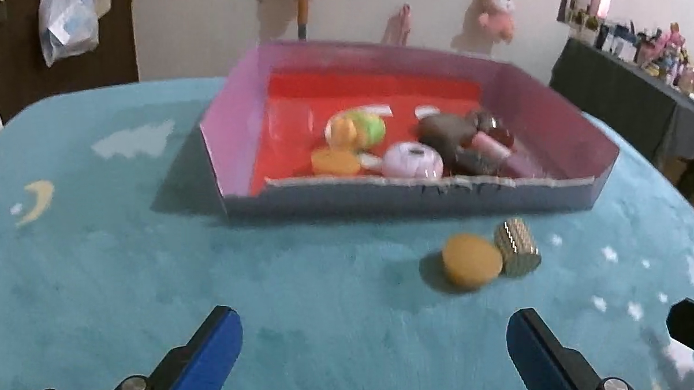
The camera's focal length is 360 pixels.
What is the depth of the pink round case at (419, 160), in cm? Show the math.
True size ≈ 4.6 cm
Edges: (382, 159), (442, 162)
Apparent size = √((442 - 382)² + (162 - 159)²) = 60 px
Depth = focal length · true size / apparent size = 360 · 4.6 / 60 = 27.6 cm
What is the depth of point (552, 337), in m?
0.088
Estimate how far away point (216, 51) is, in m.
1.172
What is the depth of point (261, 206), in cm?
21.5
